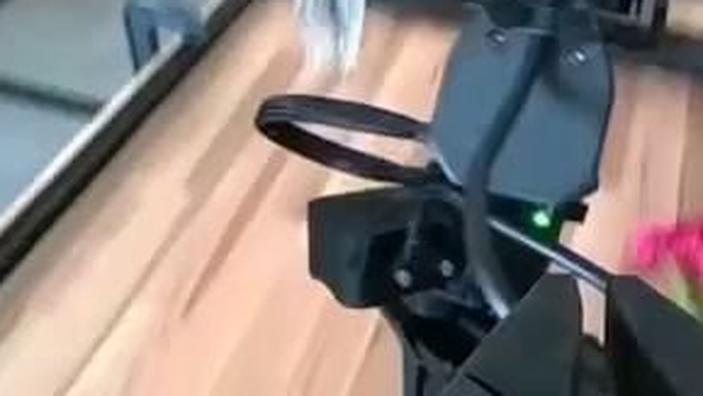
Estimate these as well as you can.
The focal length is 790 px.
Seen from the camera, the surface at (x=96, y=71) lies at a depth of 2244 mm.
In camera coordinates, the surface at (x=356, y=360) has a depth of 593 mm.
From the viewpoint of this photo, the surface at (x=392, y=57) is 857 mm away.
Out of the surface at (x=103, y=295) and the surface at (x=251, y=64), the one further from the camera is the surface at (x=251, y=64).
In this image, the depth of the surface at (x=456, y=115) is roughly 269 mm.
